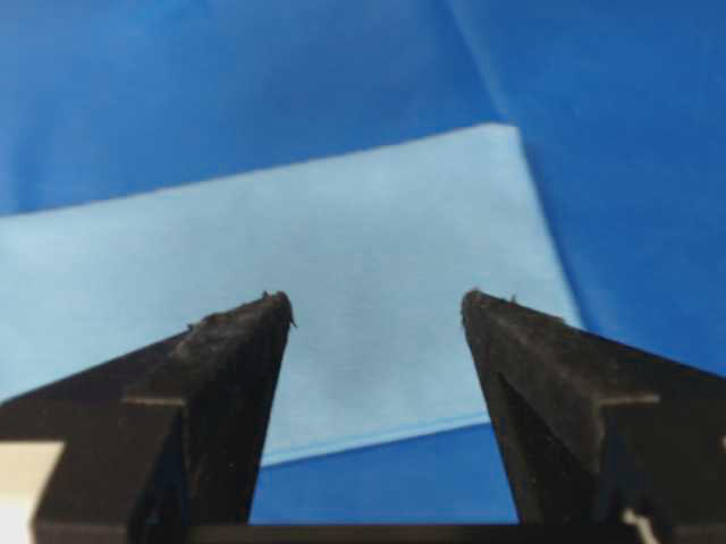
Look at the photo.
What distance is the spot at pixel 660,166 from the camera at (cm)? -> About 38.8 cm.
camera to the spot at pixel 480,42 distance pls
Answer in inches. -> About 16.8 in.
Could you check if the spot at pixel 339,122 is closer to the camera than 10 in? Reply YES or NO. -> NO.
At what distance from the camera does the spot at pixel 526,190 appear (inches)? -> About 14.9 in.
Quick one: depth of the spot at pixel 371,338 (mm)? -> About 347 mm.
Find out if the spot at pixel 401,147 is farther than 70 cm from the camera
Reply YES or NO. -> NO.
